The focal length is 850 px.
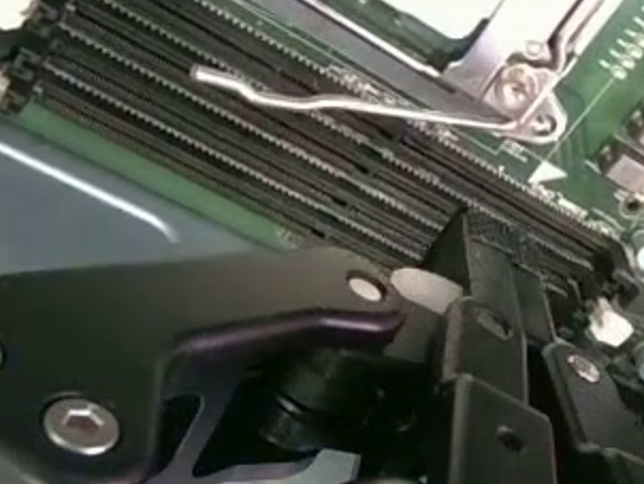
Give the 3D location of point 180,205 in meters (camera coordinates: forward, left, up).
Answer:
(0.208, 0.033, 0.008)

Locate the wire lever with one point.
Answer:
(367, 105)

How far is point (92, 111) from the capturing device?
0.193 metres

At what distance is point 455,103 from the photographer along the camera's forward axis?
0.188 meters

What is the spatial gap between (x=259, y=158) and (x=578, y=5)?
0.254ft

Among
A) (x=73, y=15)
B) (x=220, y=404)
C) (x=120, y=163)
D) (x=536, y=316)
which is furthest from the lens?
(x=120, y=163)

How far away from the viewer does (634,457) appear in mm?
100

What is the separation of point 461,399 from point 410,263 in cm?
11.8

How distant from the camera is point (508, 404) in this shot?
9.8 cm

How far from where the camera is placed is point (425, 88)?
186 millimetres

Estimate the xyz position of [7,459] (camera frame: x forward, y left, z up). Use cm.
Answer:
(6.8, 2.4, -1.7)

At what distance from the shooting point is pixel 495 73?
0.586 ft

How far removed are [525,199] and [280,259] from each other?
0.335 feet

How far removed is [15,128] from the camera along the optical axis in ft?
0.650

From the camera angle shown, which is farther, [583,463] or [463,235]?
[463,235]

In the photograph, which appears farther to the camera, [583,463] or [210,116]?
[210,116]

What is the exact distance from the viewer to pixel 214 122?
19.3 cm

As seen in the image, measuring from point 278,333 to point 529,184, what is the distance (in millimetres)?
116
